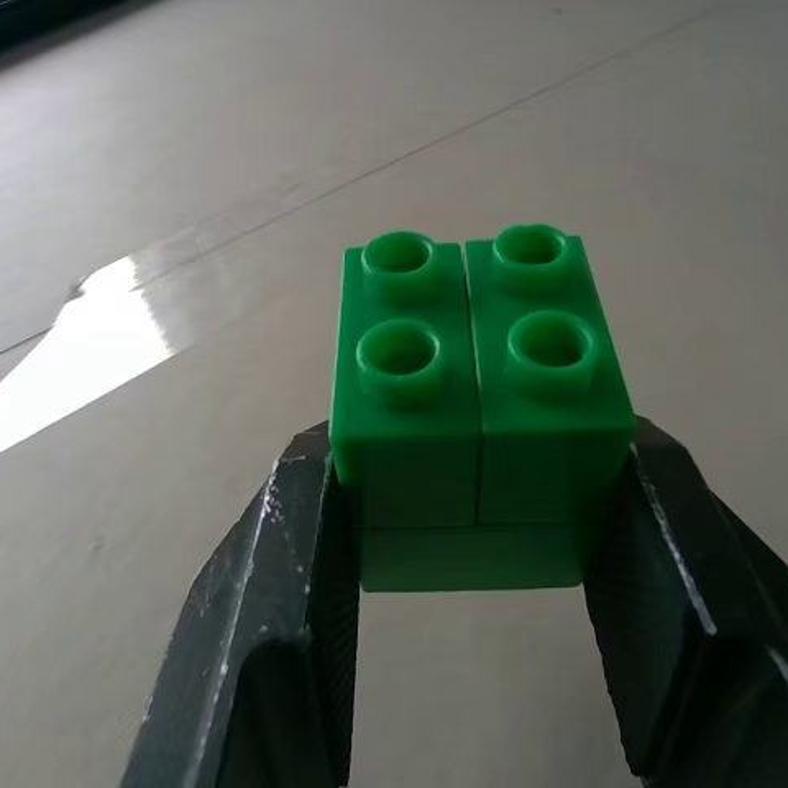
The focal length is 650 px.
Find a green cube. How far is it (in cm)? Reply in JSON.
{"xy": [406, 411], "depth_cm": 7.1}
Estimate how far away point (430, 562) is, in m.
0.09
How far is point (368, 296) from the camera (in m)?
0.08
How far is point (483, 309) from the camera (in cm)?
8.0
